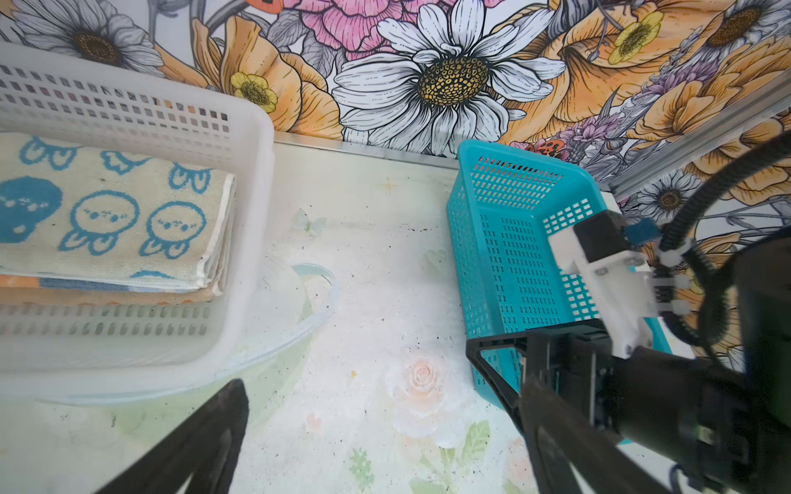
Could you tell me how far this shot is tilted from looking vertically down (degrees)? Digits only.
32
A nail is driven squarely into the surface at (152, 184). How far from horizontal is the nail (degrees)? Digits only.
76
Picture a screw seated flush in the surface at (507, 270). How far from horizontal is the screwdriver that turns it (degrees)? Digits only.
89
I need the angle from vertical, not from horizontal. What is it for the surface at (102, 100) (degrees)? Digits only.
14
